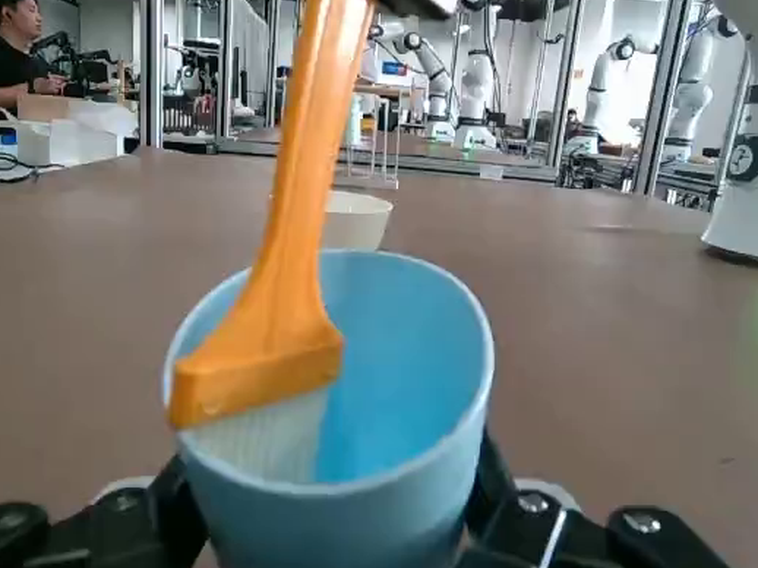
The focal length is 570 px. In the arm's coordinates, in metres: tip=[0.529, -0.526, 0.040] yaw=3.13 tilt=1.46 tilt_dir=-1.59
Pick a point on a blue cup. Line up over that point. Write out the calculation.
Blue cup: pixel (347, 439)
Spot straight below the gripper: (347, 439)
Gap right in the image ≈ 0.000 m
Gap up in the image ≈ 0.002 m
Image right, in the arm's axes = (cos(yaw), sin(yaw)) = (cos(3.13), sin(3.13)) = (-1.000, 0.012)
Image up, in the arm's axes = (-sin(yaw), cos(yaw)) = (-0.012, -1.000)
Move = gap right · image right + gap up · image up = 0.000 · (-1.000, 0.012) + 0.002 · (-0.012, -1.000) = (0.000, -0.002) m
New position = tip + move = (0.529, -0.526) + (0.000, -0.002) = (0.529, -0.528) m
Distance to move = √(0.000² + (-0.002)²) = 0.002 m
Lined up to begin with (within 0.02 m)? 0.002 < 0.02, so yes
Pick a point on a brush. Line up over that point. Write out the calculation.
Brush: pixel (290, 240)
Spot straight below the gripper: (347, 439)
Gap right in the image ≈ -0.012 m
Gap up in the image ≈ -0.042 m (as if seen from straight overhead; perspective puts the point's pixel above the landing spot)
Image right, in the arm's axes = (cos(yaw), sin(yaw)) = (cos(3.13), sin(3.13)) = (-1.000, 0.012)
Image up, in the arm's axes = (-sin(yaw), cos(yaw)) = (-0.012, -1.000)
Move = gap right · image right + gap up · image up = -0.012 · (-1.000, 0.012) + (-0.042) · (-0.012, -1.000) = (0.013, 0.042) m
New position = tip + move = (0.529, -0.526) + (0.013, 0.042) = (0.542, -0.484) m
Distance to move = √(0.013² + 0.042²) = 0.044 m
Lined up to begin with (within 0.02 m)? 0.044 ≥ 0.02, so no
